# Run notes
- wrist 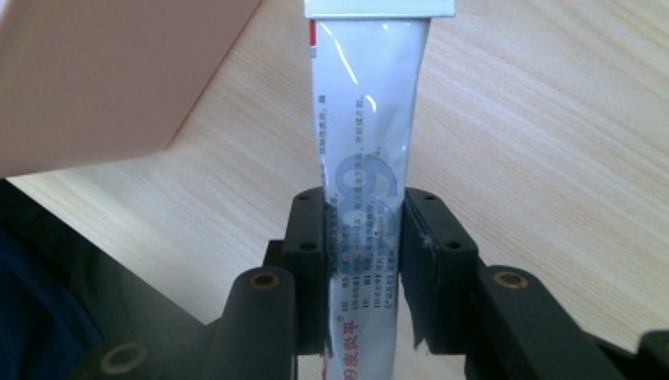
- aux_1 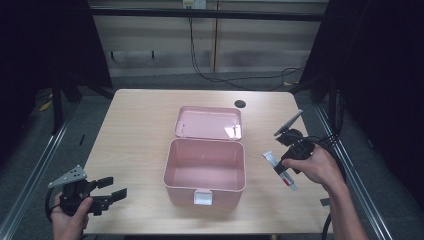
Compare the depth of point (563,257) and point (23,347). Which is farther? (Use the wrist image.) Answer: point (23,347)
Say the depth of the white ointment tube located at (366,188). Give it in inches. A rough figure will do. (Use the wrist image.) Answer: 4 in
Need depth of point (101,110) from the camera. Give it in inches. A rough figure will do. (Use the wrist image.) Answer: 6 in
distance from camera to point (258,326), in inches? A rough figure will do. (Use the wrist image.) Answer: 2 in
